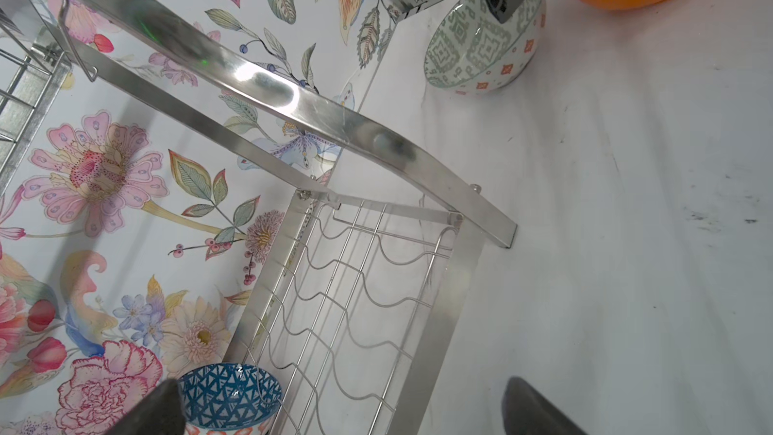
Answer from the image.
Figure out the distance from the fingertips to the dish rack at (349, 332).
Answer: My estimate: 270 millimetres.
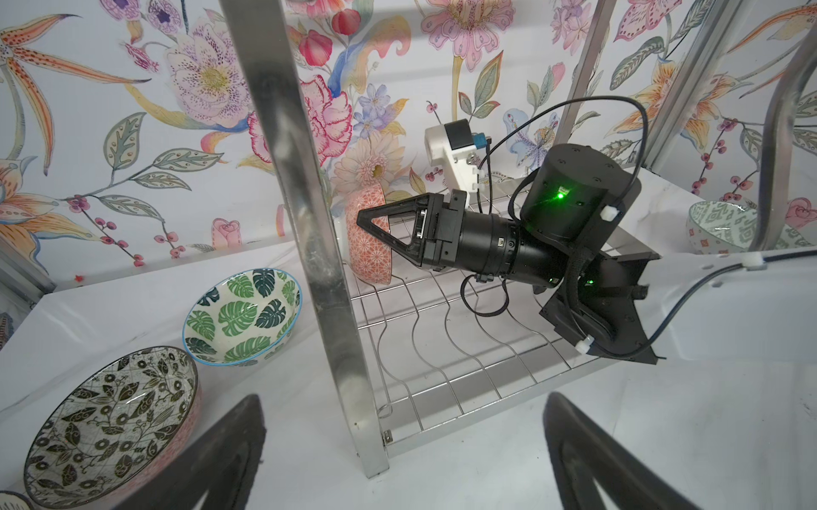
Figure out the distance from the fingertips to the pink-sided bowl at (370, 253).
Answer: My estimate: 212 millimetres.
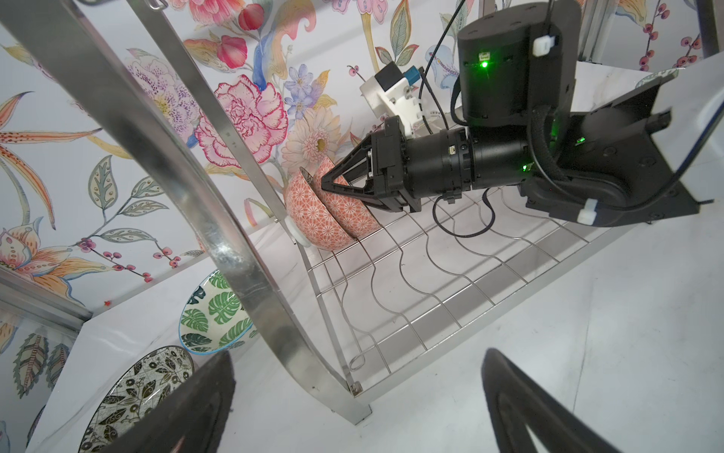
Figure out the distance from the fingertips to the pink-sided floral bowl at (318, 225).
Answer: My estimate: 203 millimetres.
